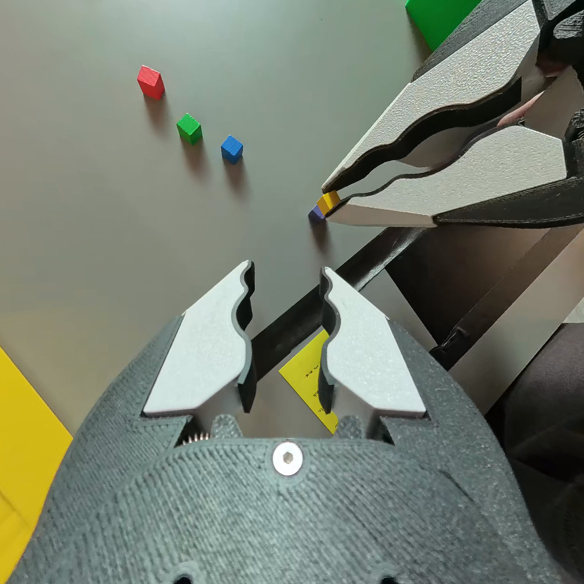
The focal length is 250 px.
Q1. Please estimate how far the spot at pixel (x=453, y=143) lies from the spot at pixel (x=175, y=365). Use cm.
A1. Roughly 17.8 cm in a straight line.

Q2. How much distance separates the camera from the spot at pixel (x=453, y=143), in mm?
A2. Estimated at 139 mm.

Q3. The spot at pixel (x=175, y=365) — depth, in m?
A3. The spot at pixel (x=175, y=365) sits about 0.075 m away.

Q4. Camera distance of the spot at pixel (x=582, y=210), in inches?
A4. Around 3.2 in.

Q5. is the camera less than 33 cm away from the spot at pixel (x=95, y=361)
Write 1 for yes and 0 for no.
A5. 1

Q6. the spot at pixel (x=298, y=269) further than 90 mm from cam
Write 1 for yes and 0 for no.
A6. 1

